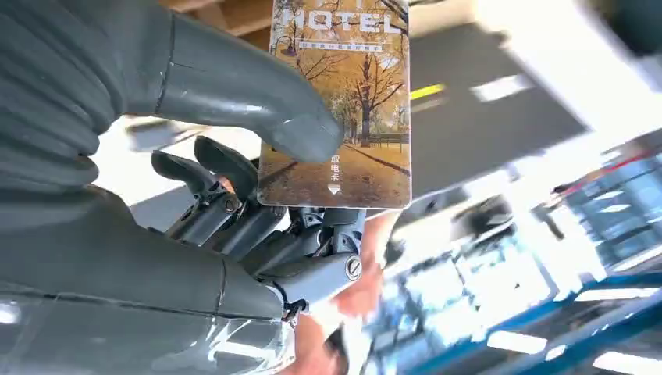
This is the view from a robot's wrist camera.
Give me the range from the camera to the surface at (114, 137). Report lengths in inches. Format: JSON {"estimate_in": 18.9}
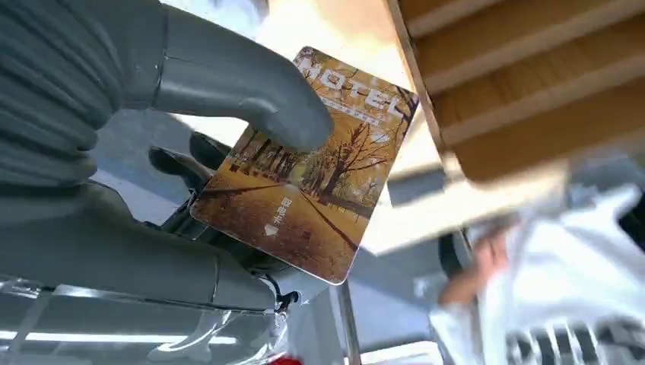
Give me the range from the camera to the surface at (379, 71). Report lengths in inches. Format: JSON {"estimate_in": 10.9}
